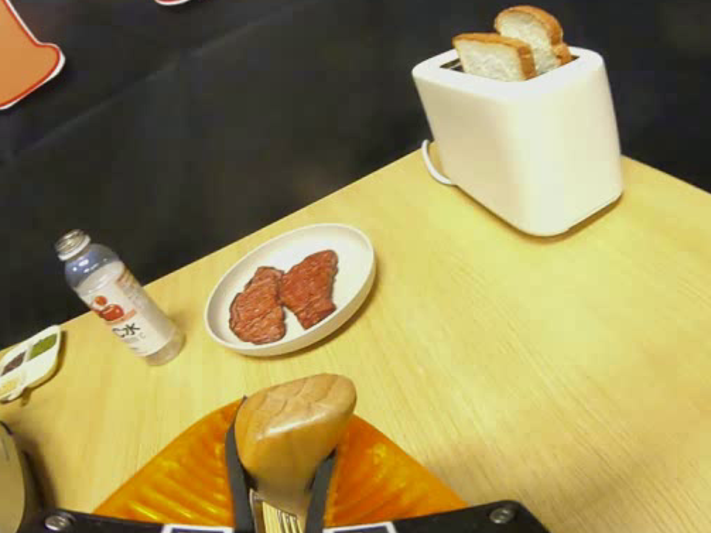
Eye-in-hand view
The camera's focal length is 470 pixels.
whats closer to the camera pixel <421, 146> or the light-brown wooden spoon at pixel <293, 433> The light-brown wooden spoon at pixel <293, 433> sits closer.
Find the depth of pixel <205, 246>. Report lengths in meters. 0.726 m, roughly.
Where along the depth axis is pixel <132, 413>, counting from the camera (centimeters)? About 42.6 cm from the camera.
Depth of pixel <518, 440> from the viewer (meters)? Close to 0.268 m.
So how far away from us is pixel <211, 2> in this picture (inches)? Somewhere near 19.8 in.
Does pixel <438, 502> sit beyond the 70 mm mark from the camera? yes
